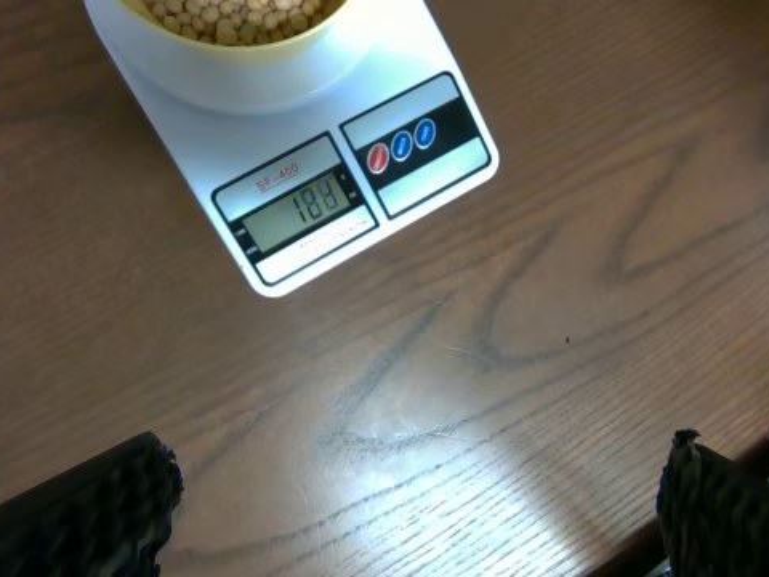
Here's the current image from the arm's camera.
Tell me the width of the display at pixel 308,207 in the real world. about 2.0 centimeters
